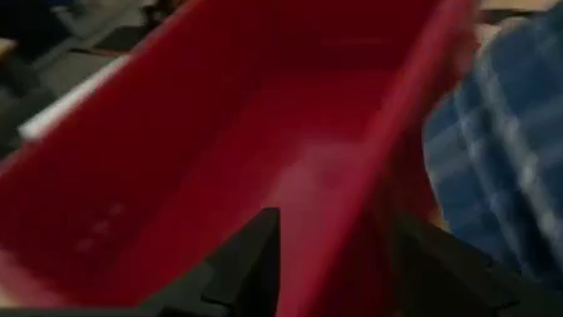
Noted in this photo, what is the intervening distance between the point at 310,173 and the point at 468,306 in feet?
0.85

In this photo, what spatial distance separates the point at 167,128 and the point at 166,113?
1.3 centimetres

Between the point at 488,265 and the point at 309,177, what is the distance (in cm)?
25.0

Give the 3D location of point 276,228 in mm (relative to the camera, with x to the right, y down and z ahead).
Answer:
(-1, 16, 95)

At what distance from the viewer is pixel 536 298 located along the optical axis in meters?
0.06

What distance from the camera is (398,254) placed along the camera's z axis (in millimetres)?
96

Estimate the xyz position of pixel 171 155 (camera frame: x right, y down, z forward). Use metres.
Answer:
(-0.097, -0.002, 0.364)

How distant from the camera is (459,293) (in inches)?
2.64

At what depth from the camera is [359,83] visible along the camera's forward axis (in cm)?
36.7

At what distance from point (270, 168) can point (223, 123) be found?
8.7cm

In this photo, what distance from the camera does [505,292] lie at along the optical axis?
6.1cm

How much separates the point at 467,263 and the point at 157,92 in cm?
32.0

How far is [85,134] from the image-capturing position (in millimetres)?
314

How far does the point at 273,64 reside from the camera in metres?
0.43

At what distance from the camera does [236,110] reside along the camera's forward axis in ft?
1.35

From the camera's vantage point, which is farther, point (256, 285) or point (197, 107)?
point (197, 107)

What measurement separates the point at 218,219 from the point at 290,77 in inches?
6.97

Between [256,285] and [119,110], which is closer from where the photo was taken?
[256,285]

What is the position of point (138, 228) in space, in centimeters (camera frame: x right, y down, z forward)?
(-12.0, 5.9, 34.8)

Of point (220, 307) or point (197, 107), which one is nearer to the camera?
point (220, 307)

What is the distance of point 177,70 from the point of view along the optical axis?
14.21 inches
